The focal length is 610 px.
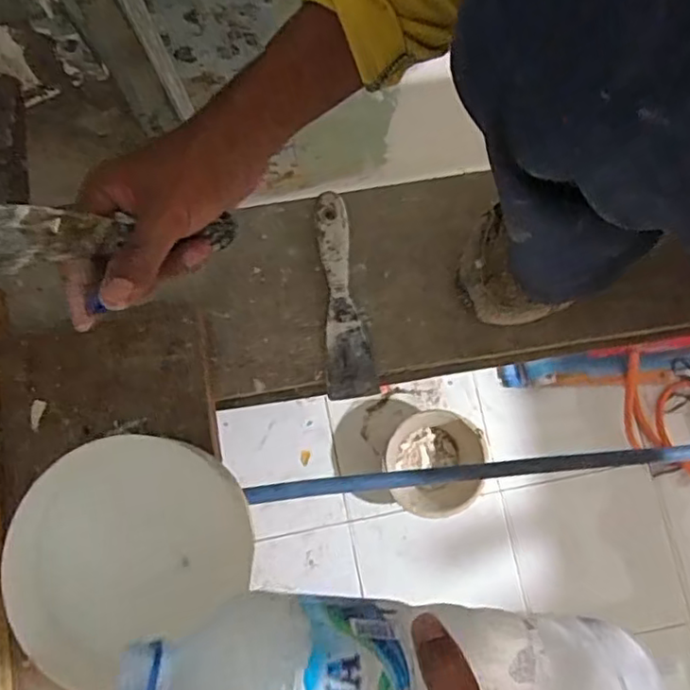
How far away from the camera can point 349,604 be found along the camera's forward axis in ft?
1.20

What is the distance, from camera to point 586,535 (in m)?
1.71

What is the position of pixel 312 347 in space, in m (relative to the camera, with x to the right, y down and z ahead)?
(-0.030, 0.001, 0.567)

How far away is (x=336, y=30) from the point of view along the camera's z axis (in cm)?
35.8

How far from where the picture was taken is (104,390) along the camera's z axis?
21.03 inches

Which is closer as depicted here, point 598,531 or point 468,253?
point 468,253

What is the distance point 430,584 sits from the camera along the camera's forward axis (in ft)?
5.51

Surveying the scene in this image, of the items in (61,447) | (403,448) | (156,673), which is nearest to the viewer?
(156,673)

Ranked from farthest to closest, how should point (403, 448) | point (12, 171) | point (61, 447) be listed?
1. point (403, 448)
2. point (12, 171)
3. point (61, 447)

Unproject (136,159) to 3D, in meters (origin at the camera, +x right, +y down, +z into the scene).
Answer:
(-0.126, -0.113, 0.363)

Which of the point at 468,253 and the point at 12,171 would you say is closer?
the point at 468,253

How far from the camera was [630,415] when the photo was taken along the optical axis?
5.619 ft

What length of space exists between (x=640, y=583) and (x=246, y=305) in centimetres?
158.2

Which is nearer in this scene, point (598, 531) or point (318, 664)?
point (318, 664)

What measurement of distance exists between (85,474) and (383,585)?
1353 millimetres

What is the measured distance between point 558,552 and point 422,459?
1.506 ft

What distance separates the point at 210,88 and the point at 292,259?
45.0 cm

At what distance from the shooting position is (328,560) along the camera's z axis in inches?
65.80

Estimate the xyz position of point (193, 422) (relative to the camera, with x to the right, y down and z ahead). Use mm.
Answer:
(-129, 65, 525)

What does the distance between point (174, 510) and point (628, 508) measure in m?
1.57

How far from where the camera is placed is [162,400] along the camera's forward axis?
52.8cm

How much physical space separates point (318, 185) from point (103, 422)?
853mm

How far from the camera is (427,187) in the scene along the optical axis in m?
0.59
